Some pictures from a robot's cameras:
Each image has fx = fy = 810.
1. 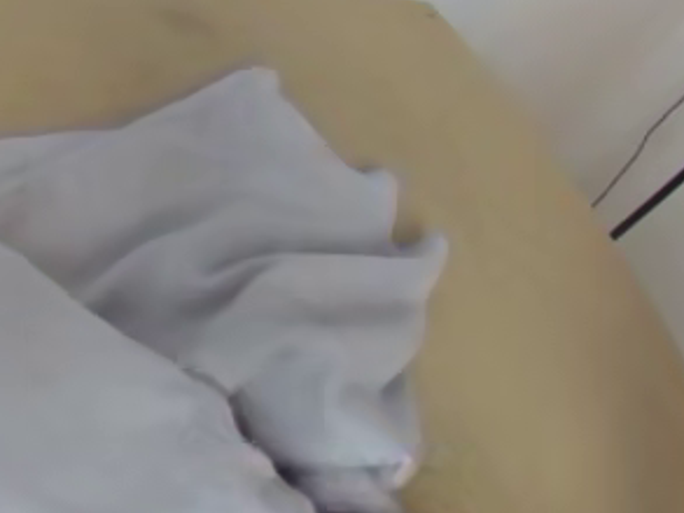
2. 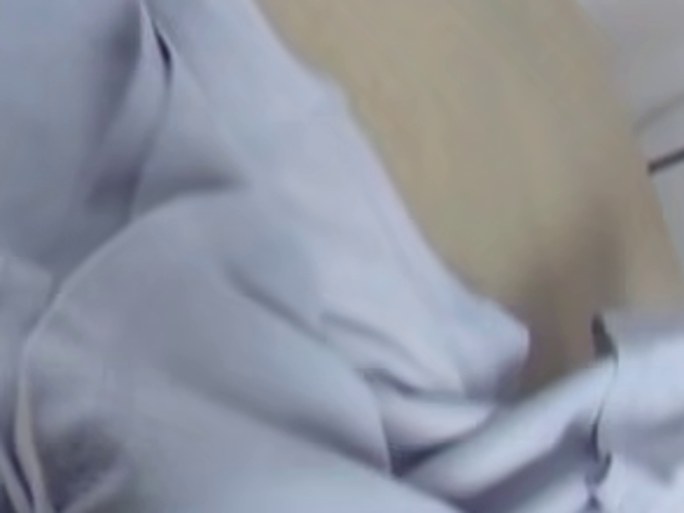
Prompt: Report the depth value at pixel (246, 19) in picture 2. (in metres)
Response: Around 0.289 meters.

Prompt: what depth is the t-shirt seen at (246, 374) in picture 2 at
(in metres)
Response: It's roughly 0.226 meters from the lens.

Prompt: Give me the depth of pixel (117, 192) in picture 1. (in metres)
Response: Maybe 0.323 meters.

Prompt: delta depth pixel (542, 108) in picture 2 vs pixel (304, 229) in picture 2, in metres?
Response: It's 0.309 meters farther away.

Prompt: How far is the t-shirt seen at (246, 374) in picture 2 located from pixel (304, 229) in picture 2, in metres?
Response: Estimated: 0.063 meters.

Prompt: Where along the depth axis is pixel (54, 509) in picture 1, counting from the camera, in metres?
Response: Looks like 0.210 meters.

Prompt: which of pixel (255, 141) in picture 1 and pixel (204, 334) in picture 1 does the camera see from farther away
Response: Pixel (255, 141) in picture 1, by depth.

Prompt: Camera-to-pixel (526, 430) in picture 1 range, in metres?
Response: The camera is 0.407 meters from pixel (526, 430) in picture 1.

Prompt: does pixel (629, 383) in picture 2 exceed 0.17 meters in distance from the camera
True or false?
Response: True

